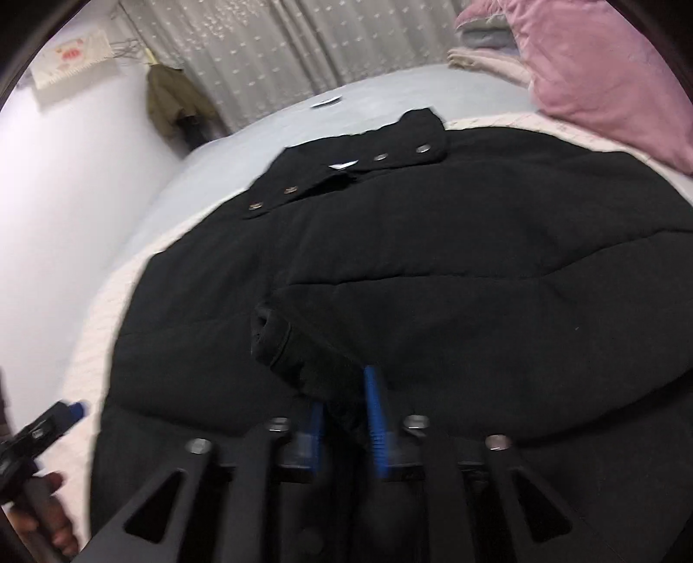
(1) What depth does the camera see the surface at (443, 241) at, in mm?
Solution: About 163 millimeters
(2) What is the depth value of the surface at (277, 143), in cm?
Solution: About 56.8 centimeters
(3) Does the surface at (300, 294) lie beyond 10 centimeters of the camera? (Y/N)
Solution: Y
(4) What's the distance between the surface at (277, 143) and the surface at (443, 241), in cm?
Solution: About 59.4 centimeters
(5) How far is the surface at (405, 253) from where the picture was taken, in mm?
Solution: About 167 millimeters
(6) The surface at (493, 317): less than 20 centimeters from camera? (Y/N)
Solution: Y
